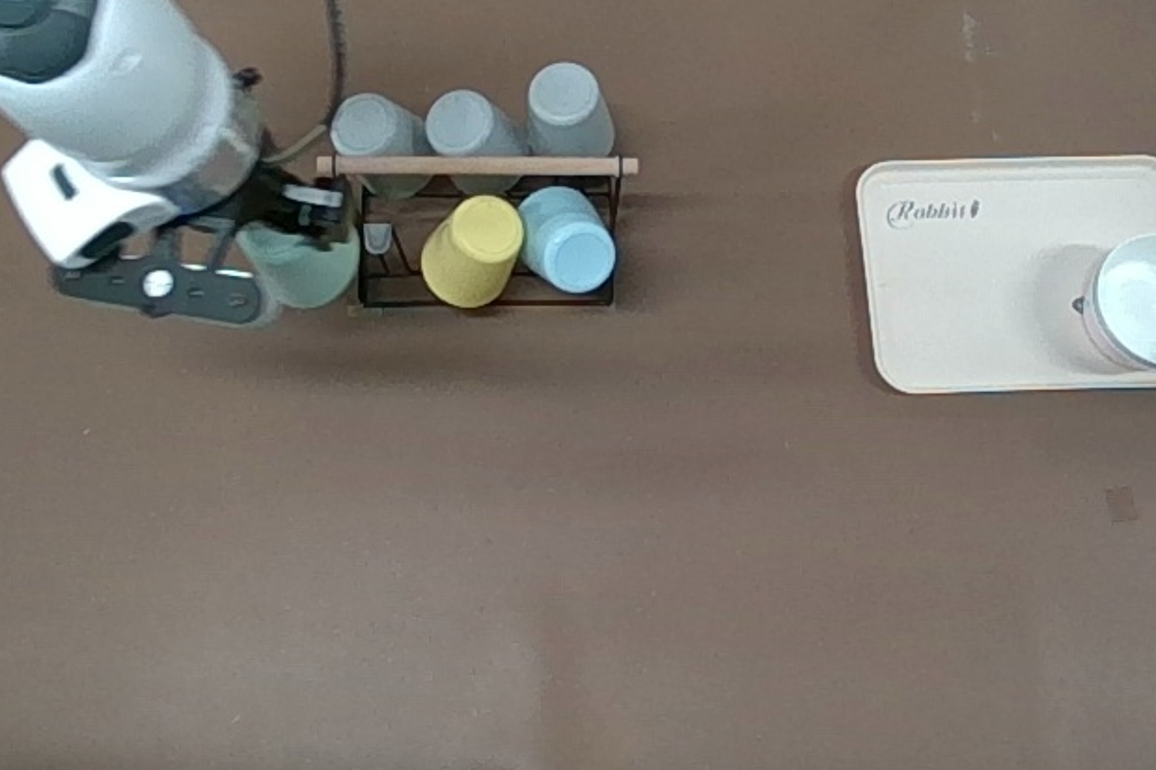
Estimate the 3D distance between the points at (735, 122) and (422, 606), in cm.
53.3
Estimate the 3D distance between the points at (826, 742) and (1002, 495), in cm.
26.0
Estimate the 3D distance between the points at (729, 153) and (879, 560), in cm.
39.1
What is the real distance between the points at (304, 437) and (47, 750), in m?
0.320
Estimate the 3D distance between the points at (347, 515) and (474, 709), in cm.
19.2
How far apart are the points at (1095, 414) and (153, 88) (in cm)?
88.5
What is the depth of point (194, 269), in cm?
64.5
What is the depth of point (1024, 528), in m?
1.041
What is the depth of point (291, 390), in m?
1.081
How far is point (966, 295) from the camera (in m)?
1.106
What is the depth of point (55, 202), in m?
0.622
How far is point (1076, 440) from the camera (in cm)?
106.5
